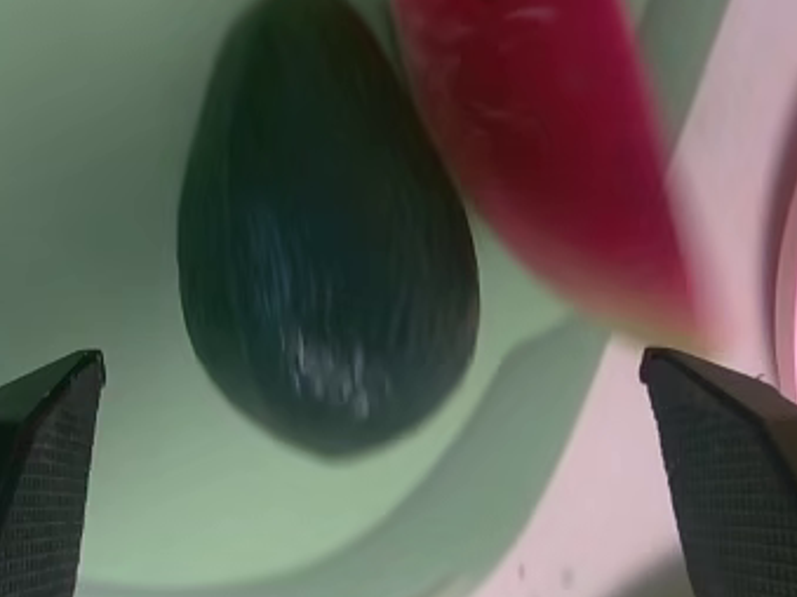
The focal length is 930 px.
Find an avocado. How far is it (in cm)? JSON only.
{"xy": [327, 257], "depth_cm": 18.0}
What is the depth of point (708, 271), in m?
0.23
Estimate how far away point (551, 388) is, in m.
0.23
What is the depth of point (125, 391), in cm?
21.1
